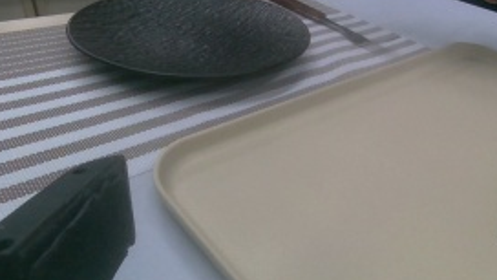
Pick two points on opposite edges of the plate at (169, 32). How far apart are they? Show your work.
Real size ≈ 20.4 cm
Edge pixels: (68, 32), (307, 32)
Size in pixels = 307 − 68 = 239 px
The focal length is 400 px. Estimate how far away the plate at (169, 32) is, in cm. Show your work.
Depth = focal length × real size / size in pixels = 400 × 20.4 / 239 = 34.1 cm
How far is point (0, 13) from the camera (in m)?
1.248
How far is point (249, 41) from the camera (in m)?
0.378
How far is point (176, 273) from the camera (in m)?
0.176
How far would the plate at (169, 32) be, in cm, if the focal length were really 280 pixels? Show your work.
Depth = focal length × real size / size in pixels = 280 × 20.4 / 239 = 23.9 cm
